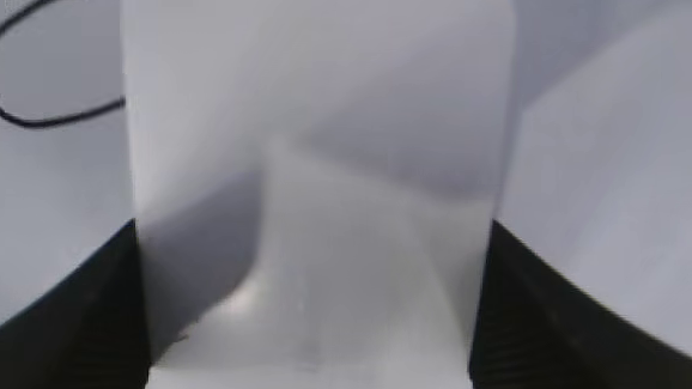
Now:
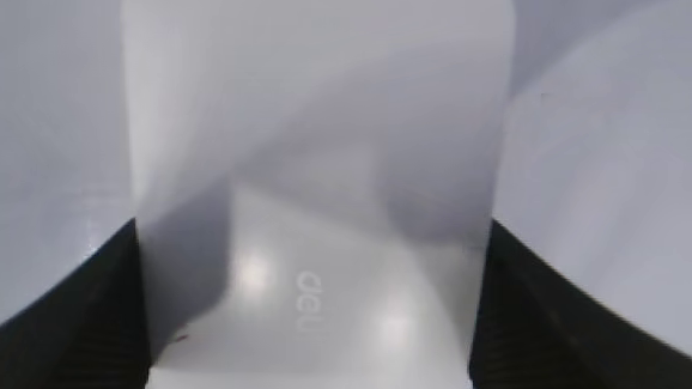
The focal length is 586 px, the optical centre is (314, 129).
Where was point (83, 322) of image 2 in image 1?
on the gripper
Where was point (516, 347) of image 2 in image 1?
on the gripper
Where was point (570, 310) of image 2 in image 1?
on the gripper
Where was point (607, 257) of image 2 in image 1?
out of view
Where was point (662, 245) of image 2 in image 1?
out of view
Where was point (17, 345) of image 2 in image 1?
on the gripper
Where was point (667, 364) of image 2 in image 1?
on the gripper
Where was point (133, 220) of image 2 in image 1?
on the gripper
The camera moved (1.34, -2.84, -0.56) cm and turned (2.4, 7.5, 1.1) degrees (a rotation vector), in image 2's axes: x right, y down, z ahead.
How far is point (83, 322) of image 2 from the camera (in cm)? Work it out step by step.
Match in image 1: it moves with the camera, so can't triangulate
Depth by eye ≈ 8.0 cm
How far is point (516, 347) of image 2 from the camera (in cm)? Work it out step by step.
Match in image 1: it moves with the camera, so can't triangulate
Depth by eye ≈ 9.0 cm
